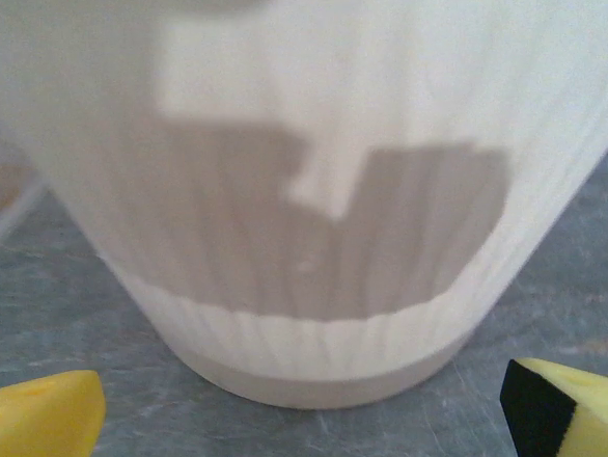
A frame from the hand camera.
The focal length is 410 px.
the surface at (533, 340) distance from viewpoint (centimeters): 22.1
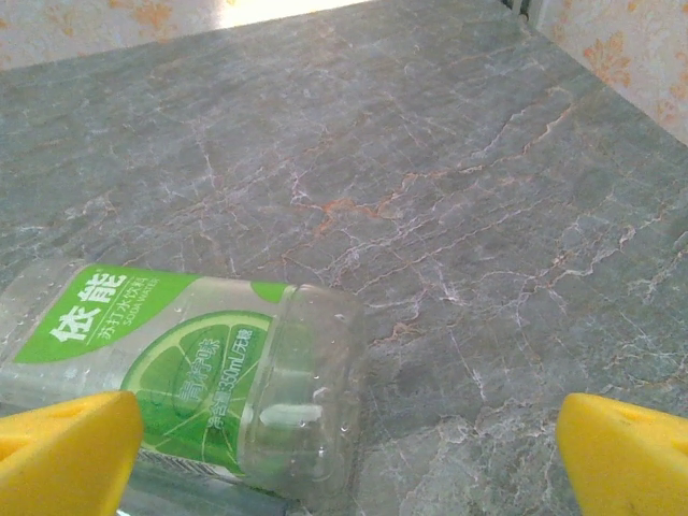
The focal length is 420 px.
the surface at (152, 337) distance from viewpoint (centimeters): 12.1
